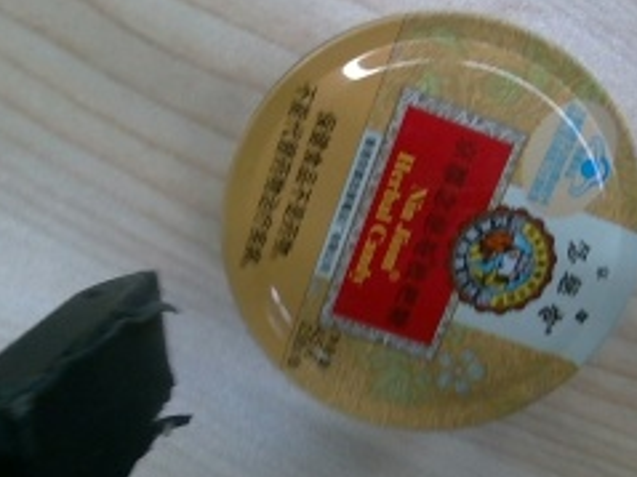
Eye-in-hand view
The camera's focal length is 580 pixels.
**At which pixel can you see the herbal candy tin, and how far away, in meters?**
x=435, y=217, 0.092 m

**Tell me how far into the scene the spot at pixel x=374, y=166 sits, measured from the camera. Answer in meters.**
0.091 m

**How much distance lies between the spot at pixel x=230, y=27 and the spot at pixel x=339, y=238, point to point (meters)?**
0.046 m

